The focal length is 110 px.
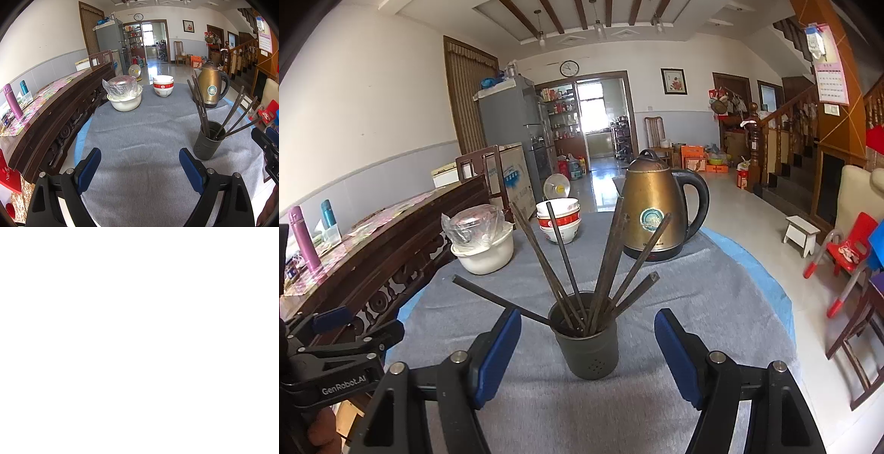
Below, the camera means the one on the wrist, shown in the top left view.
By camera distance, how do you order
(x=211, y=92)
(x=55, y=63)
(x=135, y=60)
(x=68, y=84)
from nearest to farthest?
(x=211, y=92), (x=68, y=84), (x=55, y=63), (x=135, y=60)

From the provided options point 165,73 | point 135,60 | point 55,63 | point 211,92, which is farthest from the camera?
point 135,60

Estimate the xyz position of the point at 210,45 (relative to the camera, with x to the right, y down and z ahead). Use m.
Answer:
(3.163, -3.304, 3.083)

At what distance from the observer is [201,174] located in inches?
2.59

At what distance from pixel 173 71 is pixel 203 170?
357.1 centimetres

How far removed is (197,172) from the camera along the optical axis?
0.070 m

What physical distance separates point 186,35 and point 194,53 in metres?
0.859

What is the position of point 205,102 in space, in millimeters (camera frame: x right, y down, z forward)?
(330, -89, 461)

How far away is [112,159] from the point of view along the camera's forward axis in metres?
0.335

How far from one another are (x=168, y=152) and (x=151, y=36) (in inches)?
196.38

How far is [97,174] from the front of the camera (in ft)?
0.959

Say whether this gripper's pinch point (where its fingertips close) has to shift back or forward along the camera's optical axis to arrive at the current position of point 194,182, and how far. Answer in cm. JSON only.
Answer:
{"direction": "back", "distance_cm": 6.1}

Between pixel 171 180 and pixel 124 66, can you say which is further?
pixel 124 66

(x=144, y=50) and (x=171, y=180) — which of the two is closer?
(x=171, y=180)

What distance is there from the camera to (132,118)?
49.2 centimetres

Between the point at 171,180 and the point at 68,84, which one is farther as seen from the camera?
the point at 68,84

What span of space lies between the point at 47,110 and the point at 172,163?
46.5 cm

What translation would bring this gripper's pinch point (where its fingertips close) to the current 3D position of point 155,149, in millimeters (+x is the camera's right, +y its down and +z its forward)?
(54, 63, 215)

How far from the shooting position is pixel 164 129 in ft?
1.337

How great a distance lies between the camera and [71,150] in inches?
15.54

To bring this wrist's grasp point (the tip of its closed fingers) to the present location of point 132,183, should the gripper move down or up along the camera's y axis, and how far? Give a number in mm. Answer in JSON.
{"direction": "down", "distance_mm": 143}

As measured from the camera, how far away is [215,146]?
226 mm

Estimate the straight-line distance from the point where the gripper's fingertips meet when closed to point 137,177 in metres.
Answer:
0.196

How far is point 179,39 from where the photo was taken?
328.8 centimetres

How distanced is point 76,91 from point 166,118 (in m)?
0.449

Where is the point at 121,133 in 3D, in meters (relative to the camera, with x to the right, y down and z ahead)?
(-0.073, 0.054, 0.425)

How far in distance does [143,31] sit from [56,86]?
183.72 inches
